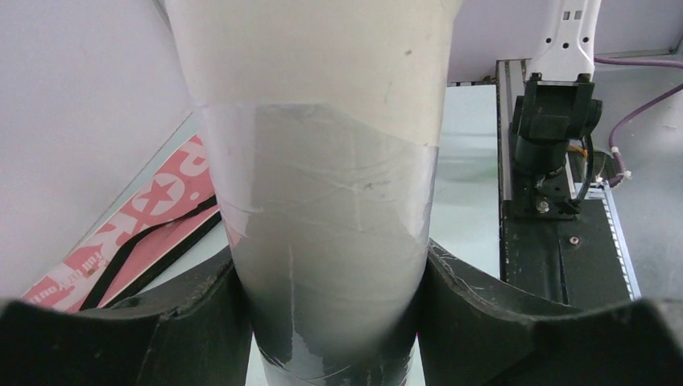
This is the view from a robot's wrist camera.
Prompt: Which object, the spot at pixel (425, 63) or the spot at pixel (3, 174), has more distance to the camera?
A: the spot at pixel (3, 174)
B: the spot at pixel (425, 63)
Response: A

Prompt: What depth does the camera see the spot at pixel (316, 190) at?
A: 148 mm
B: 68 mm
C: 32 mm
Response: B

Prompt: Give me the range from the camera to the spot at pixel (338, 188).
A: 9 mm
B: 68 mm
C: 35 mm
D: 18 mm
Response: B

